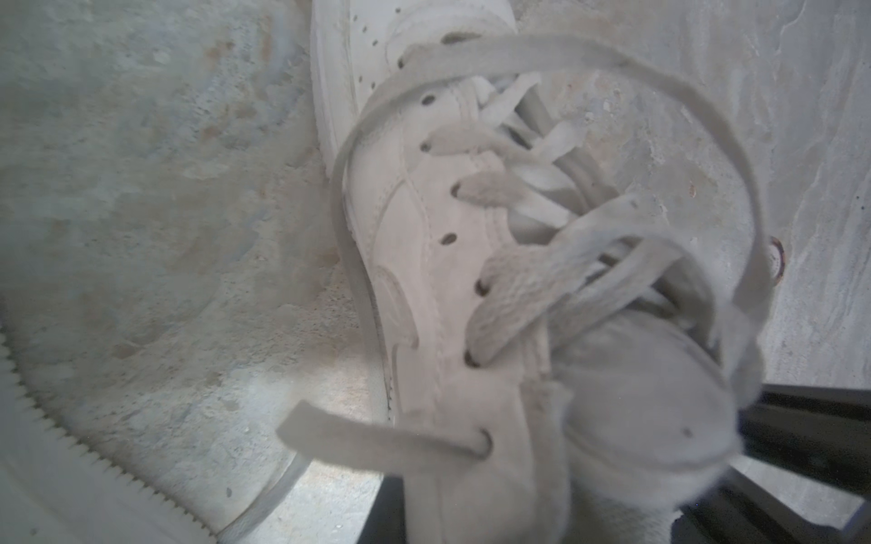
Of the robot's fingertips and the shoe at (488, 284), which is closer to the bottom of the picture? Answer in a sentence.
The robot's fingertips are nearer the bottom of the picture than the shoe at (488, 284).
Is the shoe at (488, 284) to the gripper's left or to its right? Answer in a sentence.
I'd say right.
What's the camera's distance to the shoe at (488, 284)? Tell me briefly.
About 2.6 inches from the camera.
